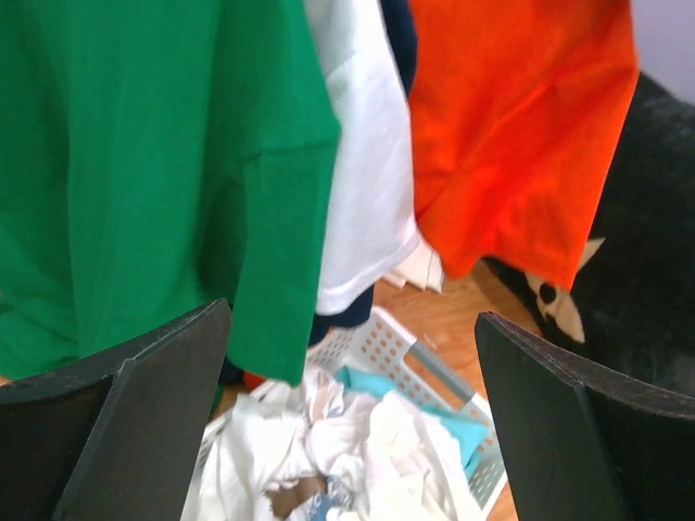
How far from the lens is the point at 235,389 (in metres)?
0.419

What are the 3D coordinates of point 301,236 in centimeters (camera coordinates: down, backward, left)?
(-1.5, -22.4, 2.8)

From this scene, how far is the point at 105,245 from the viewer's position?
263 mm

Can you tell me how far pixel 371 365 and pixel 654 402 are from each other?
1.436 ft

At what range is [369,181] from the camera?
222mm

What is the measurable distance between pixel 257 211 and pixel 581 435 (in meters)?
0.177

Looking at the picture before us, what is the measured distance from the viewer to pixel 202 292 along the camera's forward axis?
283 millimetres

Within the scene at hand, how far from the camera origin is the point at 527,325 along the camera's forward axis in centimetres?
64.1

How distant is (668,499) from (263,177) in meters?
0.186

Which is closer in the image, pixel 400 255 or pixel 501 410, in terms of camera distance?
pixel 501 410

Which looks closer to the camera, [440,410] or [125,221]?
[125,221]

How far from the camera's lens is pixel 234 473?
333 mm

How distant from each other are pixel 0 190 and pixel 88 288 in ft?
0.382

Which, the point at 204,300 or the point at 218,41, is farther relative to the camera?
the point at 204,300

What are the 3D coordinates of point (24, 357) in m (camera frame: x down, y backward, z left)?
(0.084, -0.379, 0.298)

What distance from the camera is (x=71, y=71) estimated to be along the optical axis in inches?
9.63

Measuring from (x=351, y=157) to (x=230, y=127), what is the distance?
6.3 cm

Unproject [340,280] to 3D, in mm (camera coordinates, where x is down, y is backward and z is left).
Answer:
(10, -250, 8)

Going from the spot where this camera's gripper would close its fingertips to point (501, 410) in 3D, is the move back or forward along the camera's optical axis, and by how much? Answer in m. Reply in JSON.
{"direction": "back", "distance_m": 0.027}

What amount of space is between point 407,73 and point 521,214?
12.8 cm

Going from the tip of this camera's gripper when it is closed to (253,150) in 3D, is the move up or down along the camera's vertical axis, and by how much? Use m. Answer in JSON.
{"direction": "up", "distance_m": 0.074}

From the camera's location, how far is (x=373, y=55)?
194 mm

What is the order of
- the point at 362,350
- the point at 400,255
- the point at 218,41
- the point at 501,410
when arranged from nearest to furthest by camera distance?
the point at 501,410 → the point at 218,41 → the point at 400,255 → the point at 362,350

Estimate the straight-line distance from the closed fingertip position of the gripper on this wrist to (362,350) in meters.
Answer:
0.358

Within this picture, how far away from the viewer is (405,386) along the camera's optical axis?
473 mm

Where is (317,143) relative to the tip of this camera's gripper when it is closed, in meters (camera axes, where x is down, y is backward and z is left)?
(-0.075, -0.050, 0.016)

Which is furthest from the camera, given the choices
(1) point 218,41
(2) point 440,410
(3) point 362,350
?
(3) point 362,350
